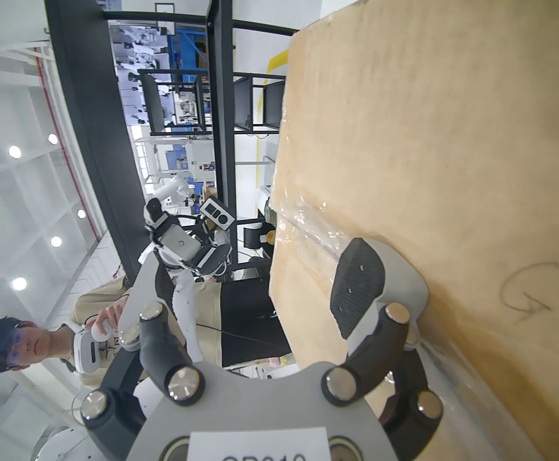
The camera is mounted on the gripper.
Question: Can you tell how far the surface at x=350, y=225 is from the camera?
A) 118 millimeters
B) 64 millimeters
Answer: A

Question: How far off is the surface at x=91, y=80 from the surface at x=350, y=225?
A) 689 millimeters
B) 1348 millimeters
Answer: A

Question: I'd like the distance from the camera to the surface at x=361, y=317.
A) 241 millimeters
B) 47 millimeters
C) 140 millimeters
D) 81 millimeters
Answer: D

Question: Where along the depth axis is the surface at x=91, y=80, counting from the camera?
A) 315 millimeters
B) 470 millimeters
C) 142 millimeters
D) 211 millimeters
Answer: B

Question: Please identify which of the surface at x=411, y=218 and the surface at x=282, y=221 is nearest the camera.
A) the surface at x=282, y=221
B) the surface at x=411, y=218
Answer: B

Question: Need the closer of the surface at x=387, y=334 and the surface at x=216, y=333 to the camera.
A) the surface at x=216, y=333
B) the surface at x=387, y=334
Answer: B

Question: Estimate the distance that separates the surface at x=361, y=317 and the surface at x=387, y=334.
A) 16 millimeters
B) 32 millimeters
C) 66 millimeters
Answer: A

